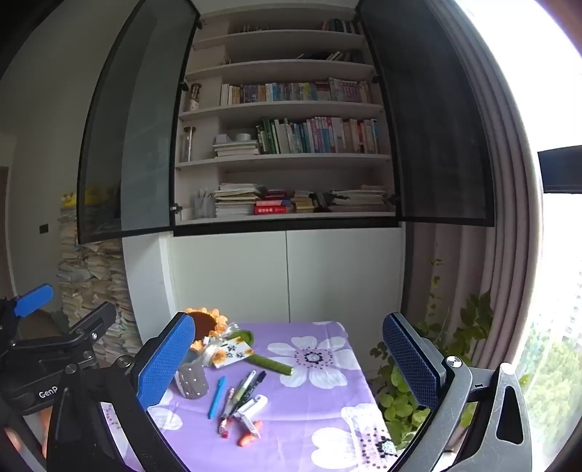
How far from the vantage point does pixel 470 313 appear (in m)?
0.50

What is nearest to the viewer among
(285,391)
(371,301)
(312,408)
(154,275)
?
(312,408)

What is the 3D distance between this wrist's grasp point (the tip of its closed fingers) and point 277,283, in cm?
81.1

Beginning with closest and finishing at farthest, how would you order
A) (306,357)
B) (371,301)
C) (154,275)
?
(306,357), (154,275), (371,301)

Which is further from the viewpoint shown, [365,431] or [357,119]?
[357,119]

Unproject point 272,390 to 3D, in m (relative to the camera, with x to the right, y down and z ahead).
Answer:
(-0.036, 0.306, 0.413)

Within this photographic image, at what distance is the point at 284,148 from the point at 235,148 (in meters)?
0.25

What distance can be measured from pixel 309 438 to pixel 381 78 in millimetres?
1368

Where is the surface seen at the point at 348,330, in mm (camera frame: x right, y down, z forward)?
(276, 386, 972)

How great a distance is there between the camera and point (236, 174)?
1171 mm

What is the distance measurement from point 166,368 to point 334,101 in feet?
3.67

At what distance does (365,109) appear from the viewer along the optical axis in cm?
90.2

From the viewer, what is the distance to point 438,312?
28.07 inches

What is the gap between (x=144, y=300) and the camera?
0.87 metres

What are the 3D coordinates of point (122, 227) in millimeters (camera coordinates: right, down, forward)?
(-545, -67, 585)

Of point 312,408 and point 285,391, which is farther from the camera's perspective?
point 285,391

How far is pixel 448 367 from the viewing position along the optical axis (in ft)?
0.20

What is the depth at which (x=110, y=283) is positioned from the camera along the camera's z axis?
94.3 centimetres

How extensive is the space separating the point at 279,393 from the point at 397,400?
0.44m

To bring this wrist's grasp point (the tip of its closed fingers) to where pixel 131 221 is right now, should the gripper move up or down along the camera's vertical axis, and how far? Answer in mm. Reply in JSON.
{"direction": "up", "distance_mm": 130}

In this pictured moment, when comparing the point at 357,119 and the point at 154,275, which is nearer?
the point at 154,275

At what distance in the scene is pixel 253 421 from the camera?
0.32 metres

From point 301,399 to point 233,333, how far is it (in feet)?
0.97

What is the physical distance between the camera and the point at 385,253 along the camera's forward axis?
3.032 ft

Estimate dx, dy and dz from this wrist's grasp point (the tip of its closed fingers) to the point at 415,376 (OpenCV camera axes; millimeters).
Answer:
(52, 17, -57)

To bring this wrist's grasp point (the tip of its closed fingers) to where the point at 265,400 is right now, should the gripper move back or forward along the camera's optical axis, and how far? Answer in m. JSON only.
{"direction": "forward", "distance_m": 0.238}

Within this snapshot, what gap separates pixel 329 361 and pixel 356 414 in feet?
0.65
